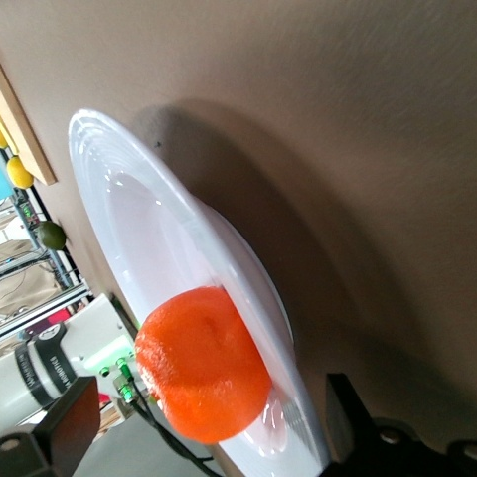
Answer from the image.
Find the offset of the orange at column 200, row 363 from the fingertip point, expressed in the gripper frame. (Unit: cm)
Left by 0.6 cm, up by 0.5 cm, forward by 0.6 cm.
Find the offset of the pale plate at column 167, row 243 from the fingertip point, expressed in the gripper frame.
[A] left by 3.3 cm, up by 4.8 cm, forward by 8.1 cm
[B] right by 3.3 cm, up by 4.8 cm, forward by 8.1 cm
[C] right by 3.3 cm, down by 4.8 cm, forward by 8.1 cm
[D] left by 3.3 cm, down by 4.8 cm, forward by 8.1 cm
[A] left by 3.3 cm, up by 4.8 cm, forward by 8.1 cm
